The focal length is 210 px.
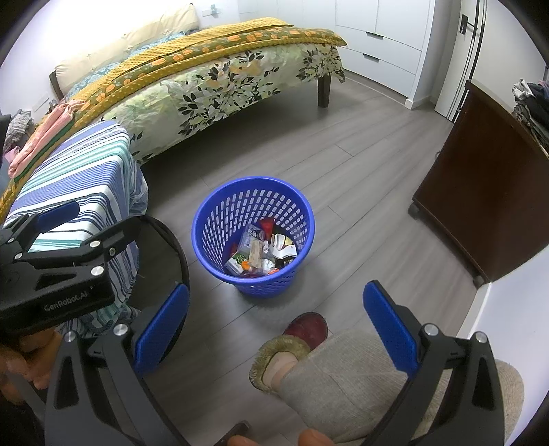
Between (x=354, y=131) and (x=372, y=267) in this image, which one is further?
(x=354, y=131)

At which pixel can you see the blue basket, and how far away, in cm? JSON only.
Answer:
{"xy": [253, 220], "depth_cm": 60.1}

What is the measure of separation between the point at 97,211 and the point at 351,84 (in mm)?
1826

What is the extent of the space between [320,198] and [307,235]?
15.63 inches

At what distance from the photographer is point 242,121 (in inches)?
41.38

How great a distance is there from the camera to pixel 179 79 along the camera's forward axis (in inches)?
21.15

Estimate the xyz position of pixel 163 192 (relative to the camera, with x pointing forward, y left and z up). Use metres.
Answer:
(0.821, 0.478, 0.149)

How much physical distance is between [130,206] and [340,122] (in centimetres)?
107.4

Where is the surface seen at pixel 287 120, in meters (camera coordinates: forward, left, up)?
(1.038, -0.072, 0.575)

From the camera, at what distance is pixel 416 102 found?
44.75 inches

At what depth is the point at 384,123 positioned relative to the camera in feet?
3.416

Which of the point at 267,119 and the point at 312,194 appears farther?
the point at 267,119

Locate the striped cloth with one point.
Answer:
(76, 175)

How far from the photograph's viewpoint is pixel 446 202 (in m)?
0.538

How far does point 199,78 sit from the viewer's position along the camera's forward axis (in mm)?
572

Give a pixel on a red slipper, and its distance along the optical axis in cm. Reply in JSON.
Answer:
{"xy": [302, 331], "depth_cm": 48.3}

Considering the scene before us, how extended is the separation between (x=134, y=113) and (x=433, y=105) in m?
2.144

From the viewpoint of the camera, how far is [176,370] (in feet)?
1.604

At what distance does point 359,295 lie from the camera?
0.582 meters

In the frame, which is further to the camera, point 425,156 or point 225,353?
point 425,156
